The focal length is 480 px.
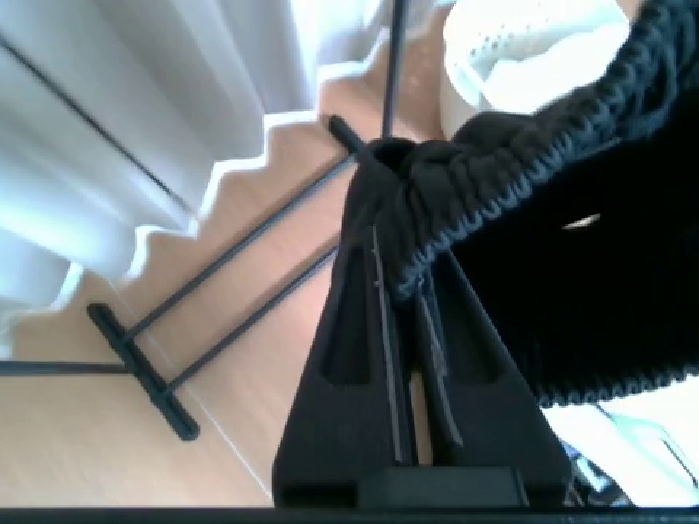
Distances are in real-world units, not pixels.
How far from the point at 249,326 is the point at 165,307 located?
0.22 meters

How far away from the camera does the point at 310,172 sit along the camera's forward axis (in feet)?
4.15

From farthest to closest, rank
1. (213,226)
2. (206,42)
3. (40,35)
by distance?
(213,226)
(206,42)
(40,35)

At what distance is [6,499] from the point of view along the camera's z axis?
1.10 m

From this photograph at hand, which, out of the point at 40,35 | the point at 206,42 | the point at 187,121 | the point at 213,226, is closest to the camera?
the point at 40,35

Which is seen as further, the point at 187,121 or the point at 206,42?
the point at 187,121

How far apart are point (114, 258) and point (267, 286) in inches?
14.27

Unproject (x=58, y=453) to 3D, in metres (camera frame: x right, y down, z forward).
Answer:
(-0.689, 0.455, 1.129)

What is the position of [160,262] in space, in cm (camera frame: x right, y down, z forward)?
(-48.3, 0.1, 122.5)

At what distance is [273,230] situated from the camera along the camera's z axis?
4.039 ft

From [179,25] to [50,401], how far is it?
94.1 cm

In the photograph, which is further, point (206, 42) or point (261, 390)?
point (261, 390)

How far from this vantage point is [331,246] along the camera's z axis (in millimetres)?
1207

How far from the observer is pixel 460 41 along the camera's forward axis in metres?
1.17

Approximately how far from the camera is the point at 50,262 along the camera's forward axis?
1.06m

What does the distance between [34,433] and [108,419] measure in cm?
18.2

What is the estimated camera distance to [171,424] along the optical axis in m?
1.11

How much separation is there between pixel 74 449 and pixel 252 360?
1.531 ft

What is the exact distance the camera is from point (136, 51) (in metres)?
0.81

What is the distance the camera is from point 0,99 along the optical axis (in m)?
0.69

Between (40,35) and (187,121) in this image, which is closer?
(40,35)

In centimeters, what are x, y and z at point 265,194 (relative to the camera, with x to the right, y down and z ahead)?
(-22.0, -17.9, 125.8)

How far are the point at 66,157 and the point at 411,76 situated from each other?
885 mm
